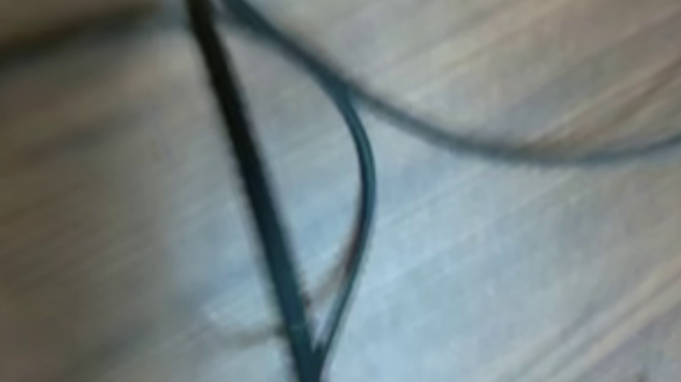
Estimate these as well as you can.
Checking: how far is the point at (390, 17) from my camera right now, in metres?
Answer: Estimated at 0.222 metres.
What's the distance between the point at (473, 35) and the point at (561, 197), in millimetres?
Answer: approx 70 millimetres
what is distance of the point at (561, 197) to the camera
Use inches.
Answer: 10.4 inches or so.
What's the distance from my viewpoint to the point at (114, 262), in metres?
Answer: Somewhere near 0.230 metres.
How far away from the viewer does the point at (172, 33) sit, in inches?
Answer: 8.1 inches or so.
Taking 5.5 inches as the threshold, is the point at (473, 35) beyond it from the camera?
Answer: yes
